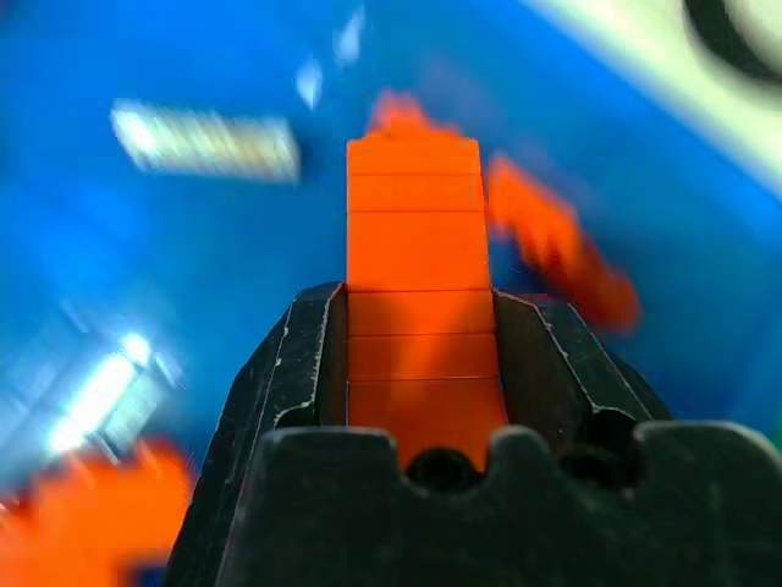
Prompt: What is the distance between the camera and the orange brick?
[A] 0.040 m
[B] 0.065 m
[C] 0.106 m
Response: C

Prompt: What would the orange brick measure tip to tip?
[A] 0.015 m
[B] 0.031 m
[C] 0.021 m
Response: B

